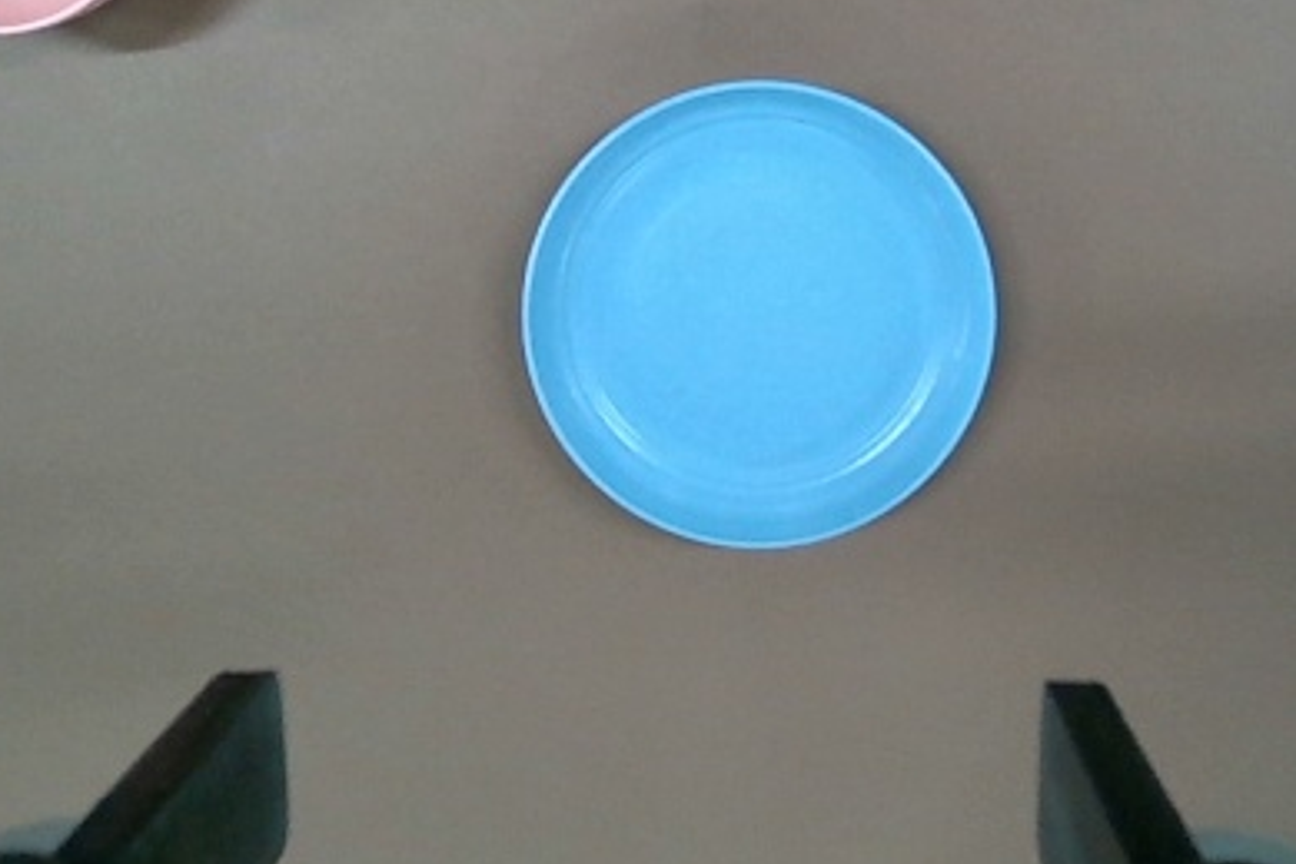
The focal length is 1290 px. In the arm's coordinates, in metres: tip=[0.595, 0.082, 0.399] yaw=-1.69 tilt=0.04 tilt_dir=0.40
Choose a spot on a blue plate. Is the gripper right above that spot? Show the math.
Blue plate: at (759, 314)
Where the gripper would land: (746, 312)
Error right in the picture ≈ 0.006 m
Error up in the picture ≈ 0.000 m
Picture right, in the arm's axes = (cos(yaw), sin(yaw)) = (cos(-1.69), sin(-1.69)) = (-0.119, -0.993)
Picture up, in the arm's axes = (-sin(yaw), cos(yaw)) = (0.993, -0.119)
Move = error right · picture right + error up · picture up = 0.006 · (-0.119, -0.993) + 0.000 · (0.993, -0.119) = (-0.001, -0.006) m
New position = tip + move = (0.595, 0.082) + (-0.001, -0.006) = (0.594, 0.076) m
Length of the move = √((-0.001)² + (-0.006)²) = 0.006 m
Lined up (within 0.02 m)? 0.006 < 0.02, so yes
